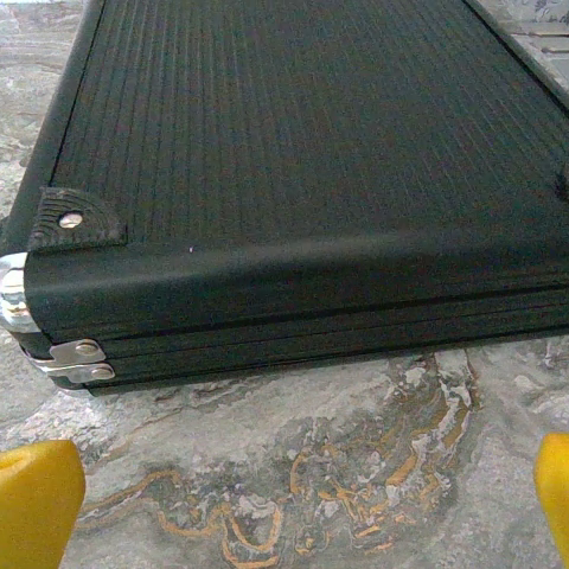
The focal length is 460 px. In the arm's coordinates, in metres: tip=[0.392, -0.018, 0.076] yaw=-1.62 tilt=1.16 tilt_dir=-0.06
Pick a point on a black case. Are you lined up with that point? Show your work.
Black case: at (327, 178)
Spot straight below the gripper: (307, 534)
Offset right in the image: about 0.007 m
Offset up in the image: about 0.086 m
Image right, in the arm's axes = (cos(yaw), sin(yaw)) = (cos(-1.62), sin(-1.62)) = (-0.049, -0.999)
Image up, in the arm's axes = (-sin(yaw), cos(yaw)) = (0.999, -0.049)
Move = offset right * image right + offset up * image up = 0.007 * (-0.049, -0.999) + 0.086 * (0.999, -0.049) = (0.086, -0.011) m
New position = tip + move = (0.392, -0.018) + (0.086, -0.011) = (0.478, -0.029) m
Distance to move = sqrt(0.086^2 + (-0.011)^2) = 0.087 m
Lined up (within 0.02 m)? 0.087 >= 0.02, so no
